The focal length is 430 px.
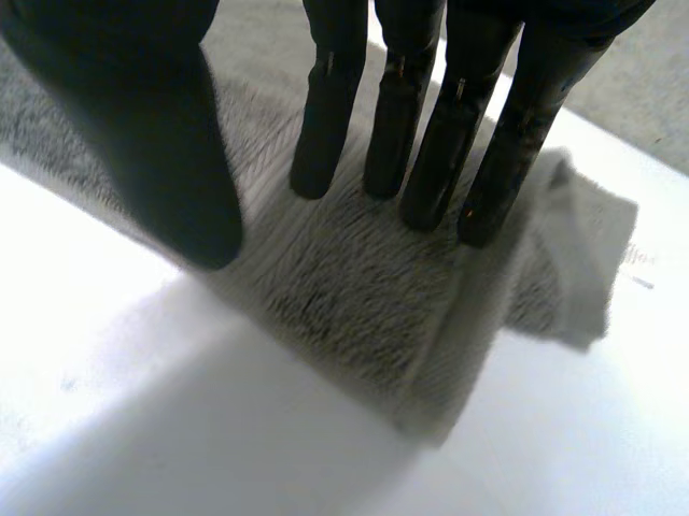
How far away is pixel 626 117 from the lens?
0.508 metres

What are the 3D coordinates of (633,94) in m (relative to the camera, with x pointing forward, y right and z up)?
(0.495, 0.345, 0.190)

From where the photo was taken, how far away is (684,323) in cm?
21.2

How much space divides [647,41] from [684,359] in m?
0.439

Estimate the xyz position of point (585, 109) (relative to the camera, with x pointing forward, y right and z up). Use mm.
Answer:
(527, 307, 183)

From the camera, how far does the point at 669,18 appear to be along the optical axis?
45.3 cm

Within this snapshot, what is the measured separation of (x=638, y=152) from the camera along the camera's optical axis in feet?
1.655

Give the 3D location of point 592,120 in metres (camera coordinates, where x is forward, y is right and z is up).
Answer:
(0.527, 0.316, 0.168)

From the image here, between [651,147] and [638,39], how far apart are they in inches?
4.91

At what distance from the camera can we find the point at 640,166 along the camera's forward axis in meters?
0.465

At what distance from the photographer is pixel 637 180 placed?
1.400 feet

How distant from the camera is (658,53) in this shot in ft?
1.537

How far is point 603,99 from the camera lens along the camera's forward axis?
0.513 meters

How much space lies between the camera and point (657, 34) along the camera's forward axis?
1.520 feet
